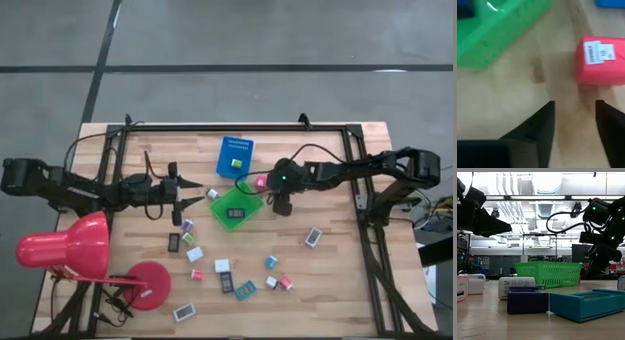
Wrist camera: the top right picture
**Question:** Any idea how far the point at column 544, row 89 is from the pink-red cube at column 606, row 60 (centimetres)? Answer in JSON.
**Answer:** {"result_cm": 5.7}

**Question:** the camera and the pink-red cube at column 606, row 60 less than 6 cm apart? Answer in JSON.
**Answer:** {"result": false}

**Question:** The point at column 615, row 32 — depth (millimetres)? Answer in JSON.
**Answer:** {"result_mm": 140}

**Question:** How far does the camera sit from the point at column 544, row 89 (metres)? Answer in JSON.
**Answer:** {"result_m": 0.132}

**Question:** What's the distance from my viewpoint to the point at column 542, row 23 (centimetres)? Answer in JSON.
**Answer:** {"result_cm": 14.3}

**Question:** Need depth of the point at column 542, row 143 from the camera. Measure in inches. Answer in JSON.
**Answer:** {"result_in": 2.7}

